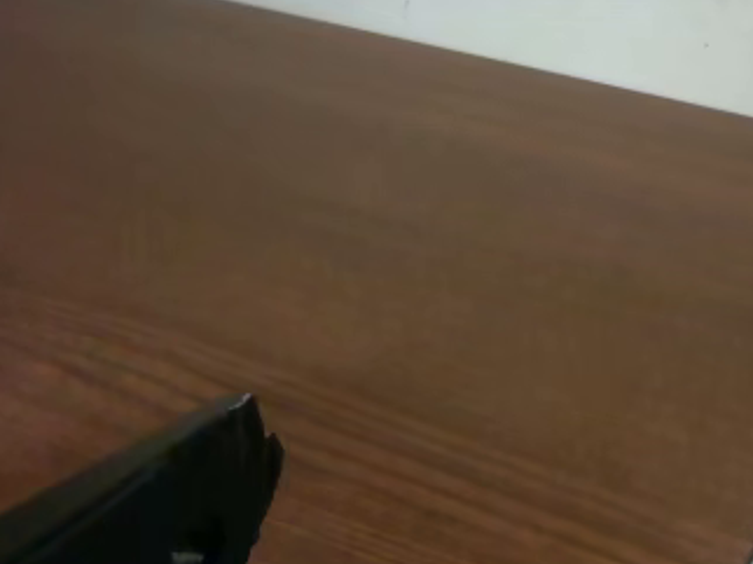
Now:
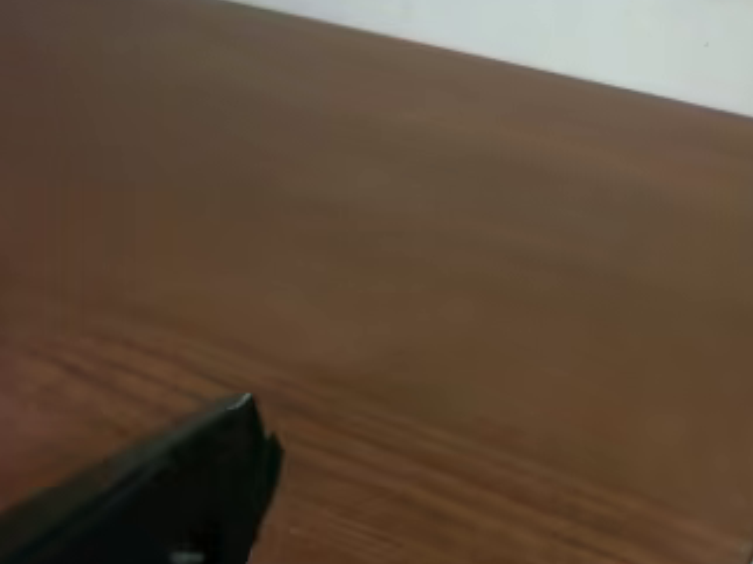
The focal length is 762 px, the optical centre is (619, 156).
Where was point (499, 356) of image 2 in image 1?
[499, 357]
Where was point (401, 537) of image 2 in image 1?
[401, 538]
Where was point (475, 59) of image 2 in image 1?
[475, 59]
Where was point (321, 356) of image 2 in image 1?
[321, 357]
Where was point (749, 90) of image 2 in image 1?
[749, 90]
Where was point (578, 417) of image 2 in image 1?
[579, 418]
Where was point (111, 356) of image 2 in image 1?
[110, 357]
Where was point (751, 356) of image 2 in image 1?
[752, 357]
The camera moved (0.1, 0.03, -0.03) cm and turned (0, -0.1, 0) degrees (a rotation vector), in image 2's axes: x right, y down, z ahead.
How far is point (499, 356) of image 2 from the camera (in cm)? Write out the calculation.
In image 1: (499, 357)
Lens distortion: small
Without the rotation = (499, 357) rotated by (0, 0.1, 0) degrees = (500, 357)
Shift in x = 500 - 499 = 1 px, too small to triangulate
Estimated depth ~ 34.8 cm
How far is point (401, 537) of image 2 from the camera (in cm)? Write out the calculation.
In image 1: (401, 538)
Lens distortion: small
Without the rotation = (401, 538) rotated by (0, 0.1, 0) degrees = (402, 538)
Shift in x = 402 - 401 = 1 px, too small to triangulate
Estimated depth ~ 26.4 cm
